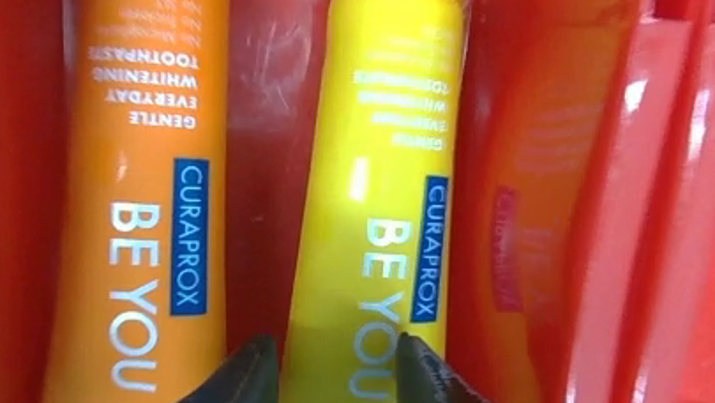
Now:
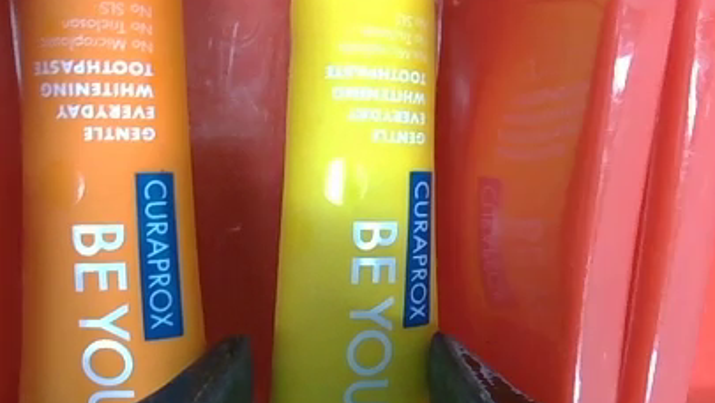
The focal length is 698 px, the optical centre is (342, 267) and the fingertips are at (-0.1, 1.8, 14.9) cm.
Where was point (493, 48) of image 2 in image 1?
[514, 65]
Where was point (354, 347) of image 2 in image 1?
[361, 336]
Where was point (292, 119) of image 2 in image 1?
[322, 118]
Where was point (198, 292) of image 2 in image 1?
[223, 274]
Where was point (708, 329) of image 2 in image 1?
[701, 353]
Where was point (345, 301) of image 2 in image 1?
[356, 292]
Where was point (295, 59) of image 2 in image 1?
[329, 62]
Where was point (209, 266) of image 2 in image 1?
[233, 249]
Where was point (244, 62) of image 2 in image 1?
[279, 61]
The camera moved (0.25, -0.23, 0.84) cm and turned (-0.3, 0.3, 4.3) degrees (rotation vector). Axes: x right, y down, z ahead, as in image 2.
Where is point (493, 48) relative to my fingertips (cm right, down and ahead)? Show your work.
Match in image 1: (514, 65)
Lens distortion: small
Corrected for the turn = (514, 65) rotated by (0.3, -0.3, -4.3) degrees = (495, 49)
Parallax in x = 495 - 493 = 2 px, too small to triangulate
Estimated depth: about 13.4 cm
Right of the camera = (x - centre x) * depth / focal length = (493 - 342) * 13.4 / 698 = 2.9 cm
Down from the camera = (y - centre y) * depth / focal length = (48 - 267) * 13.4 / 698 = -4.2 cm
Offset = (right, down, depth) - fingertips = (2.9, -4.2, 13.4) - (-0.1, 1.8, 14.9) = (3.0, -6.0, -1.5) cm
If I closed now, would that point be between the fingertips? no
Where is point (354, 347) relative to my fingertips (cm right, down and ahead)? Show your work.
Match in image 1: (361, 336)
Lens distortion: small
Corrected for the turn = (361, 336) rotated by (0.3, -0.3, -4.3) degrees = (362, 331)
Parallax in y = 331 - 347 = -16 px
Pixels from centre = 331 - 267 = 64 px
Depth = (focal length * move down - pixels from centre * move ahead) / parallax = (698 * (-0.23) - 64 * 0.84) / (-16) = (-160.54 - 53.76) / (-16) = -214.3 / (-16) = 13.4 cm
Right of the camera = (x - centre x) * depth / focal length = (354 - 342) * 13.4 / 698 = 0.2 cm
Down from the camera = (y - centre y) * depth / focal length = (347 - 267) * 13.4 / 698 = 1.5 cm
Offset = (right, down, depth) - fingertips = (0.2, 1.5, 13.4) - (-0.1, 1.8, 14.9) = (0.3, -0.3, -1.5) cm
If I closed now, would that point be between the fingertips? maybe
